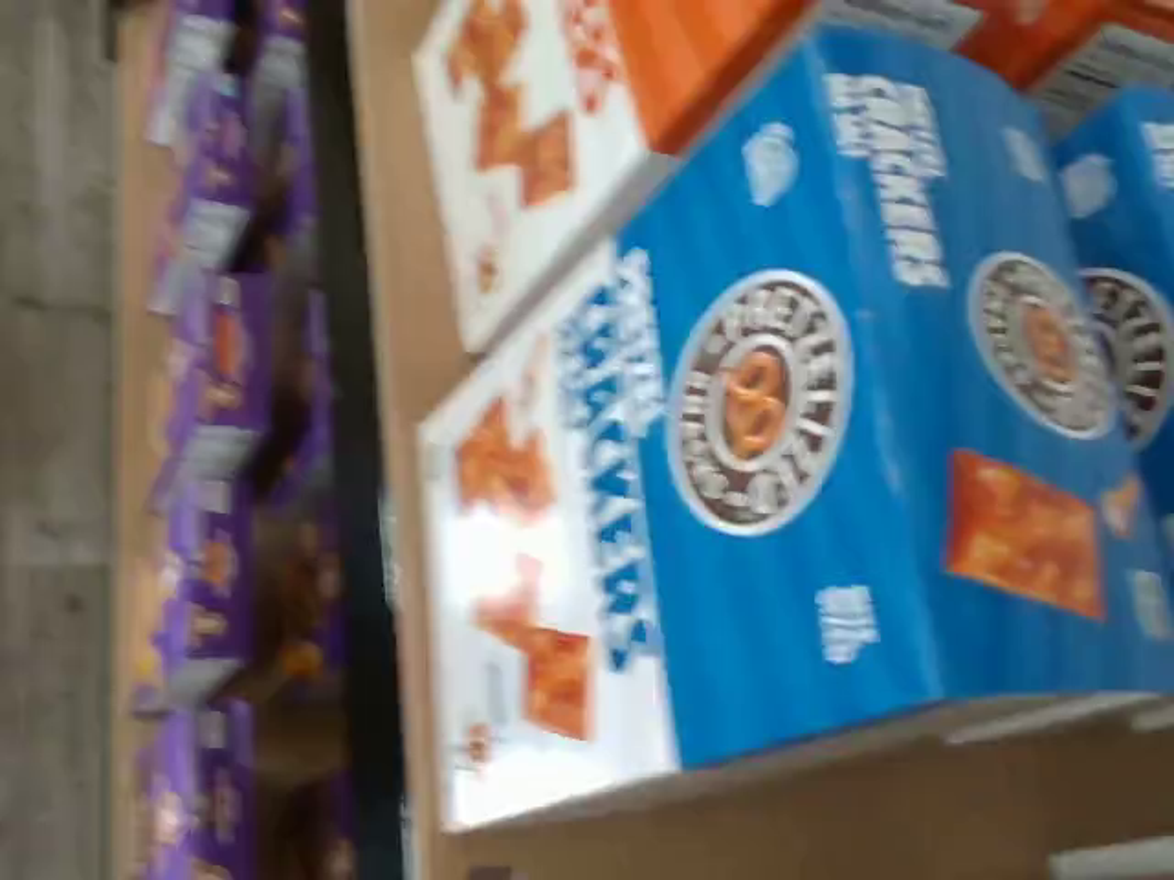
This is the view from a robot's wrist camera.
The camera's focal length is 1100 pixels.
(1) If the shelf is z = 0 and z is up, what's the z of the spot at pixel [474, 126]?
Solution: 4.0 cm.
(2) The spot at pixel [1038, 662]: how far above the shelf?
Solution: 21.6 cm.
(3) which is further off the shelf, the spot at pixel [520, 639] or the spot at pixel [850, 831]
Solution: The spot at pixel [520, 639].
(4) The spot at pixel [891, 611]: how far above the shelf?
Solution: 20.6 cm.
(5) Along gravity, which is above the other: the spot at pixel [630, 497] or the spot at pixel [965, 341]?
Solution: The spot at pixel [965, 341].
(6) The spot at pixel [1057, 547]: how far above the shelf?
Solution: 21.8 cm.
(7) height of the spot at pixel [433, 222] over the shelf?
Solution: 0.0 cm.
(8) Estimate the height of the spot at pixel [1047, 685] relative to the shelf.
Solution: 21.6 cm.
